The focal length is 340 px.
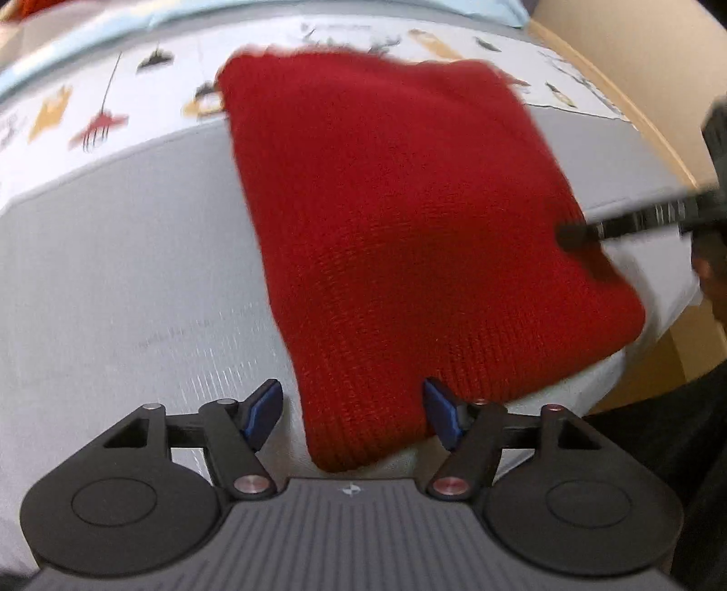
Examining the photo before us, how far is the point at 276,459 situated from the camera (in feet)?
0.548

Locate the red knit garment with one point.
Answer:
(409, 227)

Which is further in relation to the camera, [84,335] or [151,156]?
[151,156]

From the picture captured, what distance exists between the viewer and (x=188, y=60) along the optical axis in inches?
12.81

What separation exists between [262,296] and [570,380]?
0.747ft

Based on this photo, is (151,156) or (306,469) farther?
(151,156)

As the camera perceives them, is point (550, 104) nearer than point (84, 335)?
No

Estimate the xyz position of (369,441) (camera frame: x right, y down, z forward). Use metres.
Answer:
(0.007, 0.064, 0.150)

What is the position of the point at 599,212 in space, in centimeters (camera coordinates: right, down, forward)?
(28.8, -10.8, 31.3)

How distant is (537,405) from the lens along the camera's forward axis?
198 millimetres

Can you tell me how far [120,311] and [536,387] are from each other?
27.7cm

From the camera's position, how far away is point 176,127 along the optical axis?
0.264 meters

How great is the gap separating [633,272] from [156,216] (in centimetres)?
46.8

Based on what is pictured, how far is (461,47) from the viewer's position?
0.461 metres

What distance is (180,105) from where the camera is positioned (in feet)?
0.916

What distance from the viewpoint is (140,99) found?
279 millimetres

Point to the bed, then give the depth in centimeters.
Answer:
[136, 255], 20.5 centimeters

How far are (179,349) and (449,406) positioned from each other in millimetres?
157

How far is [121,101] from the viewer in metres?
0.276
